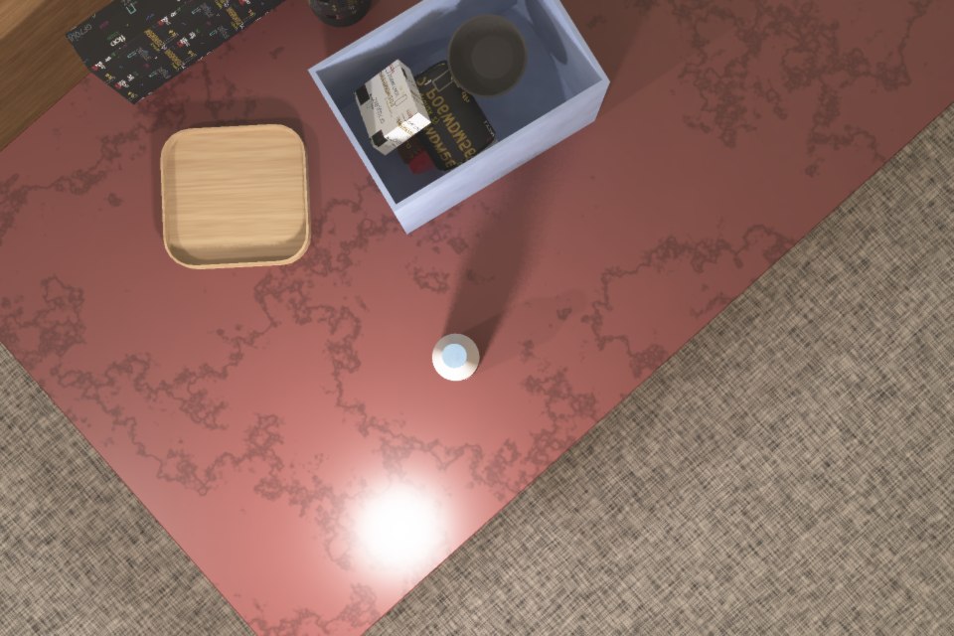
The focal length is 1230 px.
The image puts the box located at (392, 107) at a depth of 1.49m.
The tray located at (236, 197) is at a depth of 1.68m.
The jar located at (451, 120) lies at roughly 1.53m from the camera.
